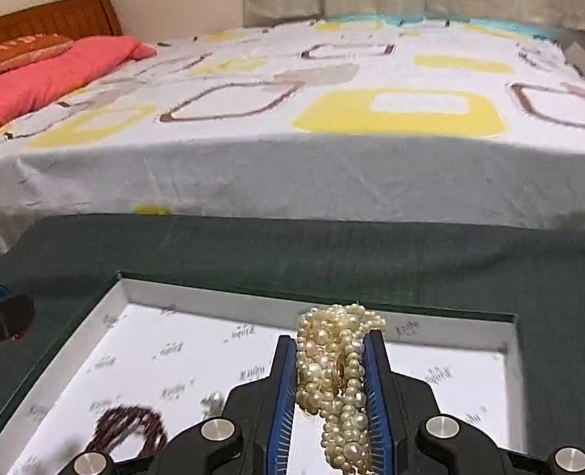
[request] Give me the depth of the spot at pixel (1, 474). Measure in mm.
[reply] 212mm
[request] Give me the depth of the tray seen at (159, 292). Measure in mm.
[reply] 345mm
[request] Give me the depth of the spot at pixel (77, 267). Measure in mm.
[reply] 449mm
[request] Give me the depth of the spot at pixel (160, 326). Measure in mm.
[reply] 336mm
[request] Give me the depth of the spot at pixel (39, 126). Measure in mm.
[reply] 815mm
